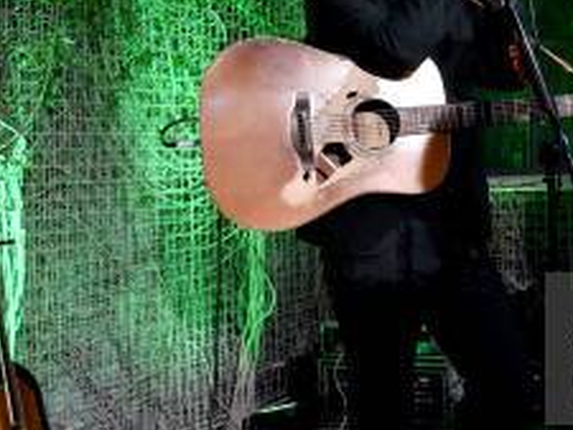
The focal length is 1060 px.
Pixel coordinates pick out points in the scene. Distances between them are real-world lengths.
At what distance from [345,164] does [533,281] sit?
2.49 m

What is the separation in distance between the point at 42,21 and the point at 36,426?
5.15 feet

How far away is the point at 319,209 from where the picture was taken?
111 inches

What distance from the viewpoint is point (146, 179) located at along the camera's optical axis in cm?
450

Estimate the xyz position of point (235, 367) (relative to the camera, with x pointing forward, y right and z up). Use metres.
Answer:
(4.96, -0.23, -0.70)

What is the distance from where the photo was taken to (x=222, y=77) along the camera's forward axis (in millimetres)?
3023

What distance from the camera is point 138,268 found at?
4500 millimetres

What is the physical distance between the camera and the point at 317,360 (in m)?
5.10

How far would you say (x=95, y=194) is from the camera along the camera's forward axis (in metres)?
4.31

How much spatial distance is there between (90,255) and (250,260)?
901mm

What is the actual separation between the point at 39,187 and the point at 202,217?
0.92 metres

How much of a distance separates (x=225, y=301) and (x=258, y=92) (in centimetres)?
210

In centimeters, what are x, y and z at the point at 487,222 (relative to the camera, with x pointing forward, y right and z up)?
(280, 54, -2)

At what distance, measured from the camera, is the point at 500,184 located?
5336mm

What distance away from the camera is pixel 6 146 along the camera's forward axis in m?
3.72

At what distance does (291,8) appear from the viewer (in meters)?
5.25

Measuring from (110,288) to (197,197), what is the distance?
612 mm

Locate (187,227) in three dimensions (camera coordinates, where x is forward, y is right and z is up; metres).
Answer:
(4.74, -0.43, -0.05)
